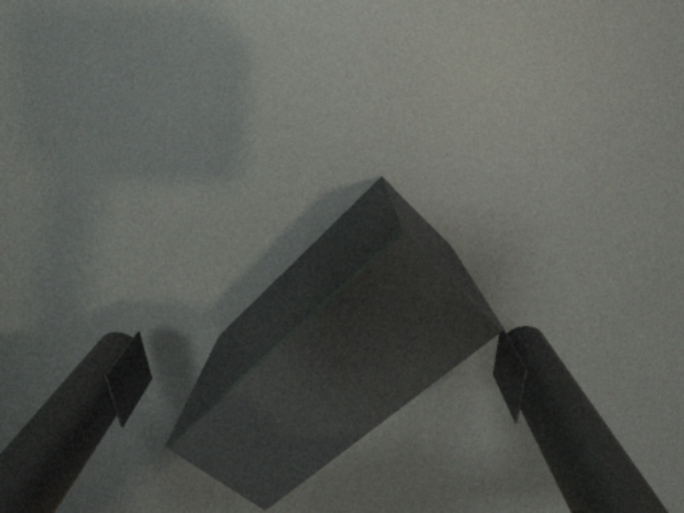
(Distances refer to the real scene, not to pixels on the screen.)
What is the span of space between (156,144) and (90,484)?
15.5 centimetres

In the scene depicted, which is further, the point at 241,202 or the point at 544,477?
the point at 544,477

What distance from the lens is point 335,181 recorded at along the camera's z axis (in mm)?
136

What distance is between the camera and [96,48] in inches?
4.77

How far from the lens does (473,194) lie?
13.7 centimetres

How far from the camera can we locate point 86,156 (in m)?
0.133

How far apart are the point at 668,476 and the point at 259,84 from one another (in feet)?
0.747

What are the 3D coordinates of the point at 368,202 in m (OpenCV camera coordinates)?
(0.008, -0.016, 0.124)

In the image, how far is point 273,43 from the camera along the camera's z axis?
0.121 m

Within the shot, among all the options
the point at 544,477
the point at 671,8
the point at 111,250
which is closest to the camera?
the point at 671,8

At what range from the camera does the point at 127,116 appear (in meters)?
0.128

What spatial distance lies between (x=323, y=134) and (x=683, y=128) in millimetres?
109

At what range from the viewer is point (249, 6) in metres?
0.117

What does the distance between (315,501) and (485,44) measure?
0.191 meters

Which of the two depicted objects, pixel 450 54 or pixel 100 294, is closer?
pixel 450 54

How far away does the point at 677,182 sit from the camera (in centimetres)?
13.5

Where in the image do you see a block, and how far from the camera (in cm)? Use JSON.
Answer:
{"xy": [331, 350], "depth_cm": 9.7}

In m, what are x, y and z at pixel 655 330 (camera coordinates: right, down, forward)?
(0.115, 0.027, 0.156)
